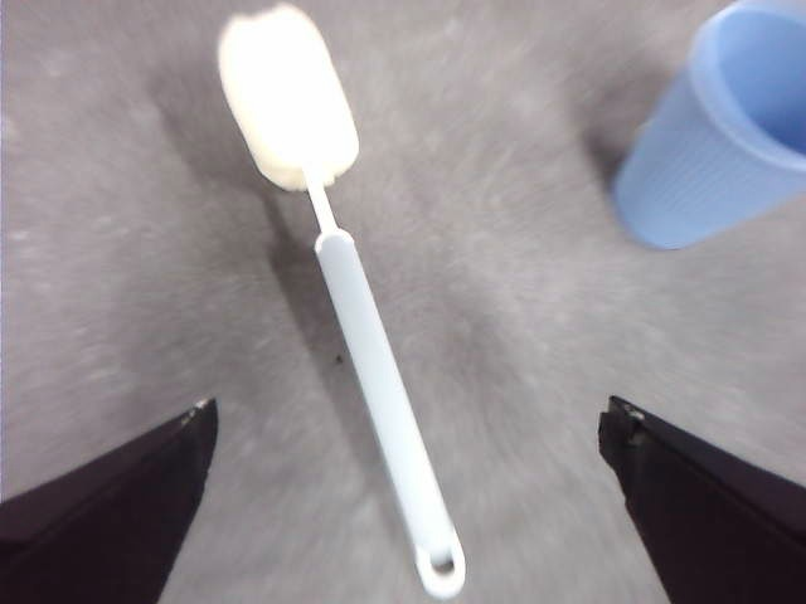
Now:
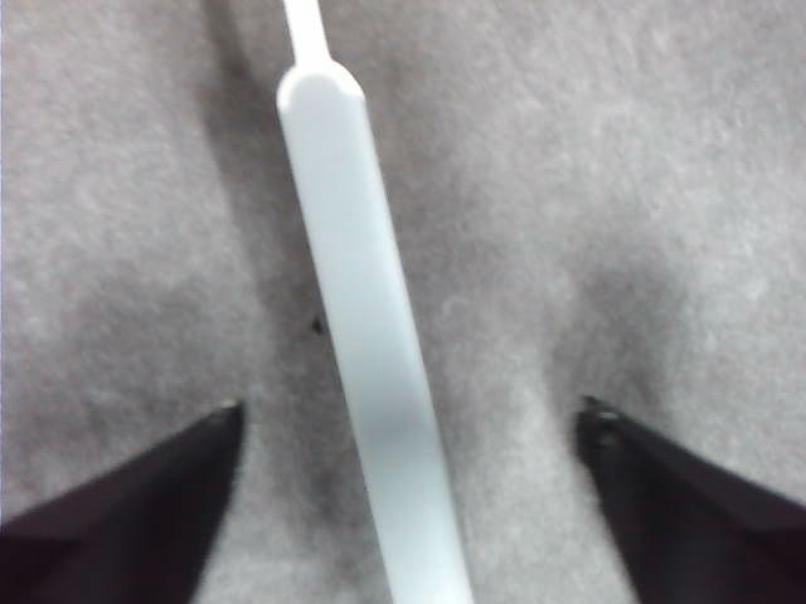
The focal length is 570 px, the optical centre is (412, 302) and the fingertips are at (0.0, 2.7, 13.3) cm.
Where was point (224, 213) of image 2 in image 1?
[286, 306]
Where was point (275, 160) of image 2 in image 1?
[310, 277]
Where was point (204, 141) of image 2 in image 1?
[272, 271]
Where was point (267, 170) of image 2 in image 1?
[306, 282]
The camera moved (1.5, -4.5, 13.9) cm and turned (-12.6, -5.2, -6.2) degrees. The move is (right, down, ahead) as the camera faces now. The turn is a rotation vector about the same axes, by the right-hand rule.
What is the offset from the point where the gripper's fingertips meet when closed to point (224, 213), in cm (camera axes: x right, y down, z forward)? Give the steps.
Match in image 1: (286, 306)
Lens distortion: small
Without the rotation = (286, 306) rotated by (12.6, 5.2, 6.2) degrees = (344, 169)
Shift in x = 344 - 224 = 120 px
Pixels from centre = 344 - 412 = -68 px
Depth = (focal length * move right - pixels from centre * move ahead) / shift = (570 * 1.5 - (-68) * 13.9) / 120 = (855 - (-945.2)) / 120 = 1800.2 / 120 = 15.0 cm
Right of the camera = (x - centre x) * depth / focal length = (224 - 412) * 15.0 / 570 = -4.9 cm
Down from the camera = (y - centre y) * depth / focal length = (213 - 302) * 15.0 / 570 = -2.3 cm
From the fingertips = (right, down, depth) - fingertips = (-4.9, -2.3, 15.0) - (0.0, 2.7, 13.3) = (-4.9, -5.0, 1.7) cm
Would the fingertips close on that exact spot? no
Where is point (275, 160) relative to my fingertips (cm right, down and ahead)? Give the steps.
Match in image 1: (310, 277)
Lens distortion: small
Without the rotation = (310, 277) rotated by (12.6, 5.2, 6.2) degrees = (370, 141)
Shift in x = 370 - 275 = 95 px
Pixels from centre = 370 - 412 = -42 px
Depth = (focal length * move right - pixels from centre * move ahead) / shift = (570 * 1.5 - (-42) * 13.9) / 95 = (855 - (-583.8)) / 95 = 1438.8 / 95 = 15.1 cm
Right of the camera = (x - centre x) * depth / focal length = (275 - 412) * 15.1 / 570 = -3.6 cm
Down from the camera = (y - centre y) * depth / focal length = (160 - 302) * 15.1 / 570 = -3.8 cm
From the fingertips = (right, down, depth) - fingertips = (-3.6, -3.8, 15.1) - (0.0, 2.7, 13.3) = (-3.6, -6.5, 1.8) cm
Would the fingertips close on that exact spot? no
